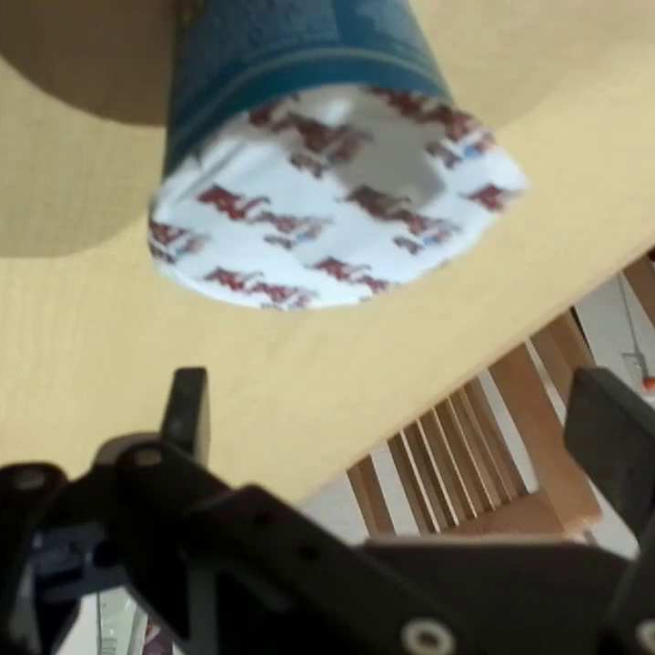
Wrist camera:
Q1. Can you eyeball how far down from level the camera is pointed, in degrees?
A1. 26

